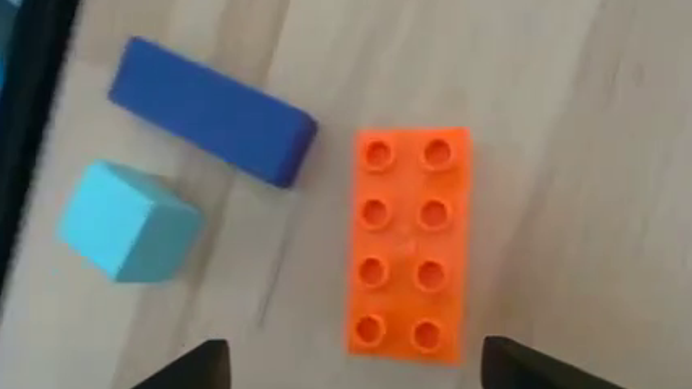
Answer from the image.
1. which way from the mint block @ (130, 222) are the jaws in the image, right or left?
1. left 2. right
2
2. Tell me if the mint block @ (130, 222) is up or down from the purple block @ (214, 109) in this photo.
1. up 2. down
2
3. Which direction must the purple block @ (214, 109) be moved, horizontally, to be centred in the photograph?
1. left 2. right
2
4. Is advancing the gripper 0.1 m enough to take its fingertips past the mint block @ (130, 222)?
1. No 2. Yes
2
